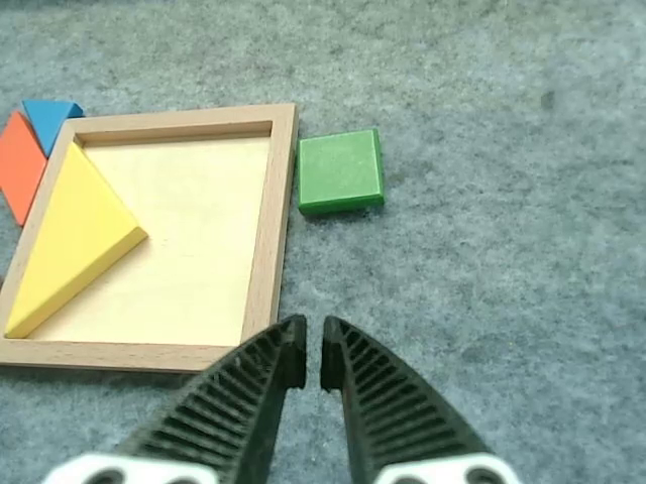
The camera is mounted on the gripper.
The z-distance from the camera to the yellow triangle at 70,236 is 0.195 meters.
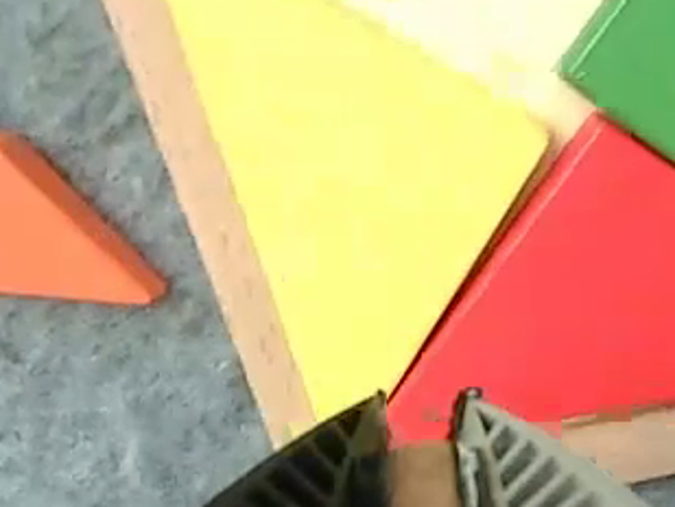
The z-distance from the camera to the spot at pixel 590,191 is 0.146 meters.
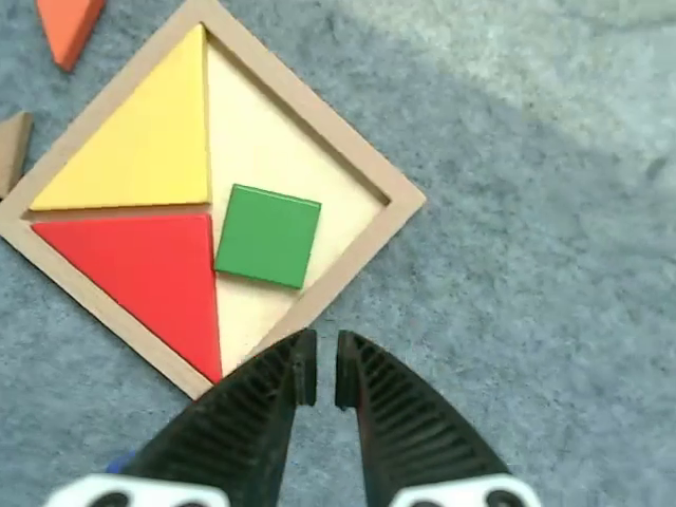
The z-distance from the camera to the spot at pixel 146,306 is 0.185 meters.
